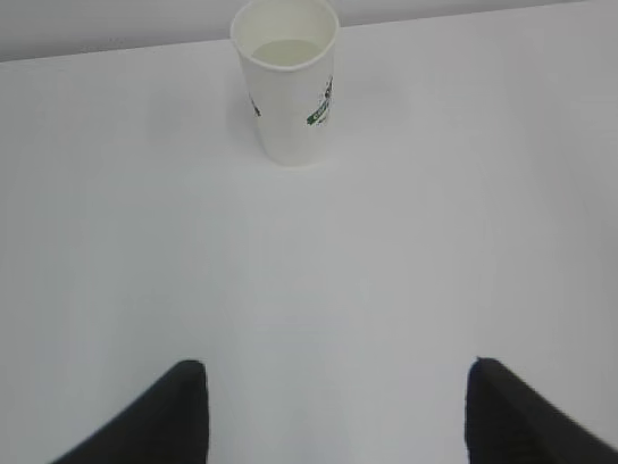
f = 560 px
**Question:** Robot, is the paper cup under 0.3 m from your finger tips? Return a boolean.
**Answer:** False

